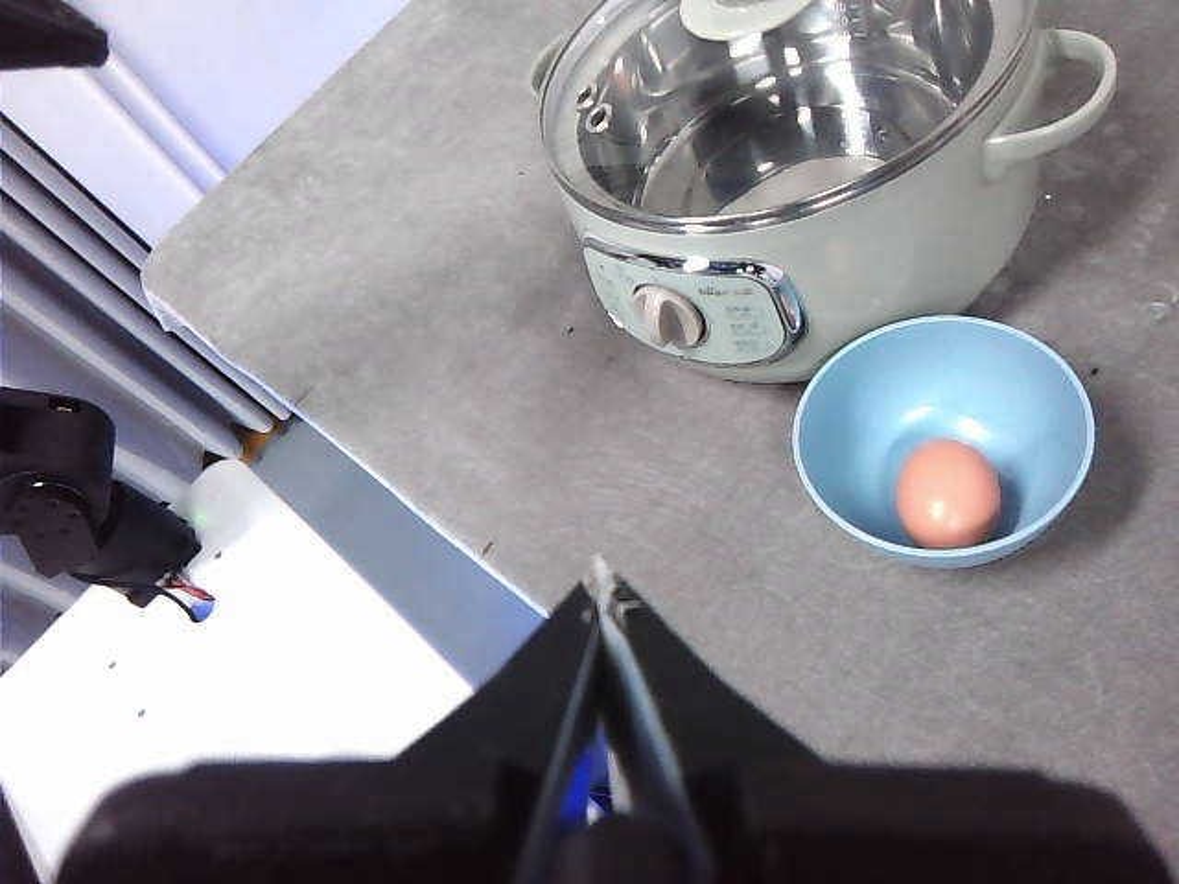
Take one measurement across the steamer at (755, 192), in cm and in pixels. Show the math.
Real size ≈ 22.4 cm
Edges: (560, 192), (1034, 192)
Size in the image = 1034 - 560 = 474 px
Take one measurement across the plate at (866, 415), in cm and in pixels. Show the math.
Real size ≈ 11.9 cm
Edges: (809, 385), (1078, 492)
Size in the image = sqrt((1078 - 809)^2 + (492 - 385)^2) = 289 px
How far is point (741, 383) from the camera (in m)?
0.476
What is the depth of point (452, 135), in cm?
71.5
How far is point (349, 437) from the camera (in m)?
0.566
